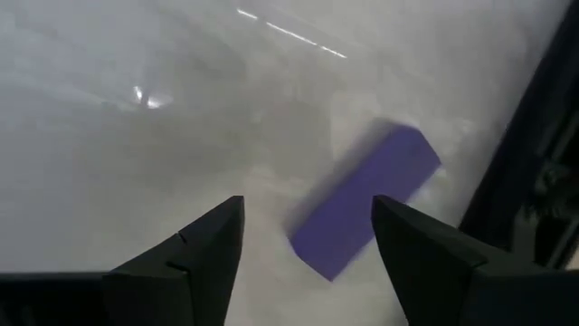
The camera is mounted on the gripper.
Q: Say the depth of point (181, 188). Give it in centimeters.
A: About 12.4 centimeters
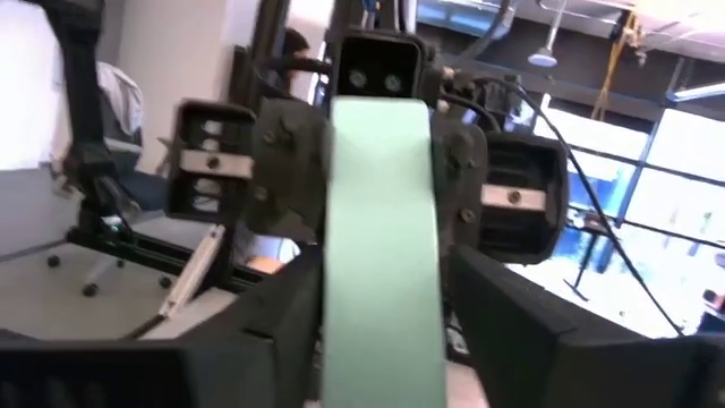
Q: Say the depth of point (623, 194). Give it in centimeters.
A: About 395.5 centimeters
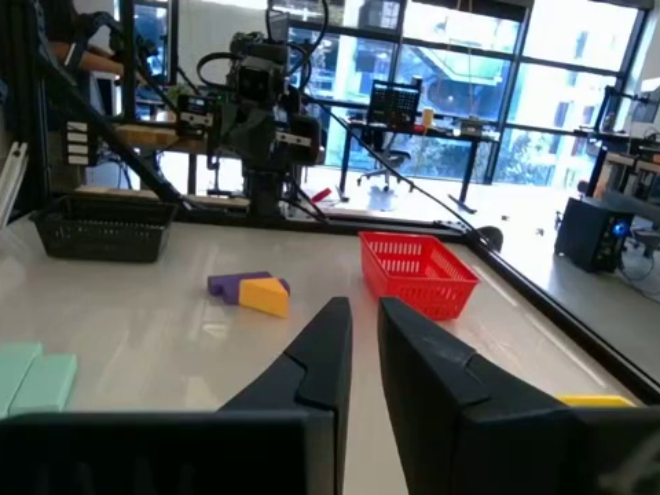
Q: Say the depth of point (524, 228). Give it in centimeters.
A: About 389.5 centimeters
